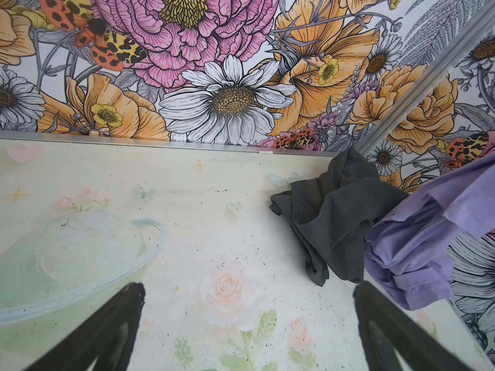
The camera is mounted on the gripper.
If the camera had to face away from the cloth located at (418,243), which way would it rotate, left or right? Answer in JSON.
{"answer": "left"}
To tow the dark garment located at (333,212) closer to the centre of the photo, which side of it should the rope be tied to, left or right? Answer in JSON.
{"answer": "left"}
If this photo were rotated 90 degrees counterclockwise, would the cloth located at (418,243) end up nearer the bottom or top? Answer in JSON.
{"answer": "top"}
